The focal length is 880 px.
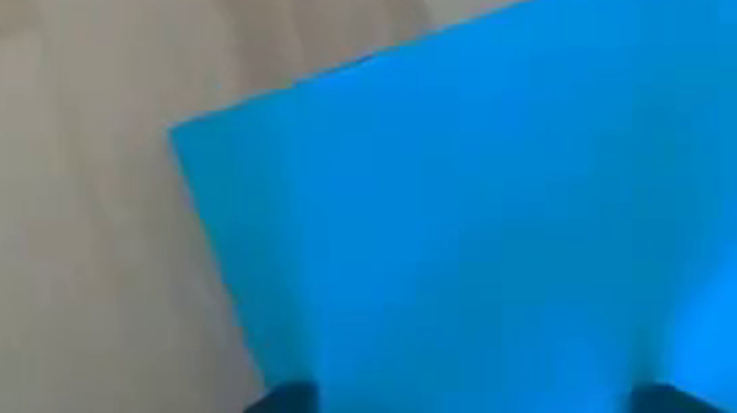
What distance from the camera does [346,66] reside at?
0.11 meters

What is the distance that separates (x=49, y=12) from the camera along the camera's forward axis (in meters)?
0.12

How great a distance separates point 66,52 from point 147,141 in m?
0.01

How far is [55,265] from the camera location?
11.5 cm

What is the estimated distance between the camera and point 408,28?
11.4 cm

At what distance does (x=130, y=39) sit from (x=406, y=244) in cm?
4.5

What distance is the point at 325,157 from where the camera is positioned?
10.7cm

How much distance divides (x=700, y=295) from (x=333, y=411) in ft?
0.15

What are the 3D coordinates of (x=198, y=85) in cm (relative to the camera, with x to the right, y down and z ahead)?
(-2.2, -1.5, 11.5)

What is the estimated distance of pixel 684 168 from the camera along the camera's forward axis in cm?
10.5

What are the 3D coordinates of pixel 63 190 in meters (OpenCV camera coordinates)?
(-0.039, -0.002, 0.116)

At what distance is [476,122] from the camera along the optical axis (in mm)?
106

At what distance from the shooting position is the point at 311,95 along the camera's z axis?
0.354 feet

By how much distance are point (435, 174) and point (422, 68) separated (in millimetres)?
13

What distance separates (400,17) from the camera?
114 mm

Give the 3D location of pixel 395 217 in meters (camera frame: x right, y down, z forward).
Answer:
(0.003, 0.001, 0.106)

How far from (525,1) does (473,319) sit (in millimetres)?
39
